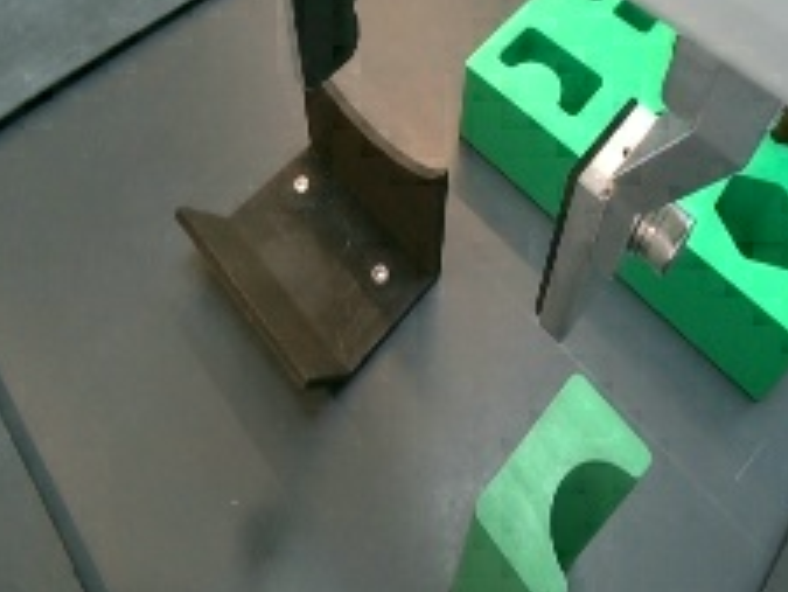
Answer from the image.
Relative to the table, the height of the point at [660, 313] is 0.0 cm.
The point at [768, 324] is 4.5 cm above the table.
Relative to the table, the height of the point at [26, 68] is 1.8 cm.
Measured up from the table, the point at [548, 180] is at 2.2 cm.
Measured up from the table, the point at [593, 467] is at 9.4 cm.
